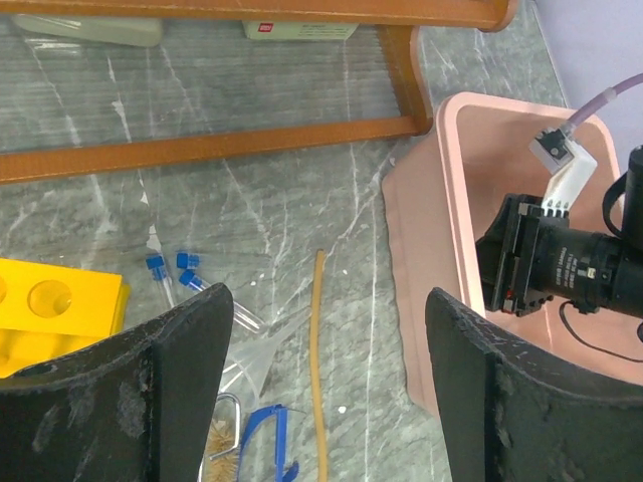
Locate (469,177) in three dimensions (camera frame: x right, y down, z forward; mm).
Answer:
(178, -77, 512)

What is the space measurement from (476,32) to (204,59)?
38.1 centimetres

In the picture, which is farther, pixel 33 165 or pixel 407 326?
pixel 407 326

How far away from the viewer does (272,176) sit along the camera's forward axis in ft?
1.395

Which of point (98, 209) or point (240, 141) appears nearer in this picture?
point (98, 209)

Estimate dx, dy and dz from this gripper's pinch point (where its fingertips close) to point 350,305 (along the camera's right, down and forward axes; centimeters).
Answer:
(2.6, 4.6, 28.1)

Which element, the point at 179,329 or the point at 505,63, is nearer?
the point at 179,329

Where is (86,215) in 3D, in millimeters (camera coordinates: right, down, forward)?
(-188, -21, 357)

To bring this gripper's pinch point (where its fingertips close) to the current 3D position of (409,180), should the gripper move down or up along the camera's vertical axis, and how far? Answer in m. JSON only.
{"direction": "up", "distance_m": 0.075}

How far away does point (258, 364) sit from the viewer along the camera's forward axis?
38.5 cm

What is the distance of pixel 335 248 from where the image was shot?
1.432 feet

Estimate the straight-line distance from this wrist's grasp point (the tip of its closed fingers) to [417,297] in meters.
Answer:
0.261

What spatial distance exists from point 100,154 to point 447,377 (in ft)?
1.085

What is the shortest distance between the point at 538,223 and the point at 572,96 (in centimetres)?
47.7

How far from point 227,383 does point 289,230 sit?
14.8 centimetres

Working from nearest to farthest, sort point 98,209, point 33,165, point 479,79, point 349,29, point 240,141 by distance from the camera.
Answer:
point 33,165 → point 98,209 → point 240,141 → point 349,29 → point 479,79

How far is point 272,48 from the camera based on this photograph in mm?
451

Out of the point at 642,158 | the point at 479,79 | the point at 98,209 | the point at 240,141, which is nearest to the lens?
the point at 642,158

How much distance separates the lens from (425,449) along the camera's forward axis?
43.2 centimetres

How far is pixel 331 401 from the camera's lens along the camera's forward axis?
404 millimetres

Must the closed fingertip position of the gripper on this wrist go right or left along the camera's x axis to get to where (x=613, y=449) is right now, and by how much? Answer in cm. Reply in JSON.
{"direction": "right", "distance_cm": 3.2}

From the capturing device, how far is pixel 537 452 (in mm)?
61

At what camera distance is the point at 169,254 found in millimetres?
375

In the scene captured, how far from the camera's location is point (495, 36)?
0.597 meters

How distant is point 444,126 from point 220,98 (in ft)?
0.707

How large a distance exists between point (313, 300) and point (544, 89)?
1.576 ft

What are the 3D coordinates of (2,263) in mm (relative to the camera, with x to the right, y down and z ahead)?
(-180, 13, 252)
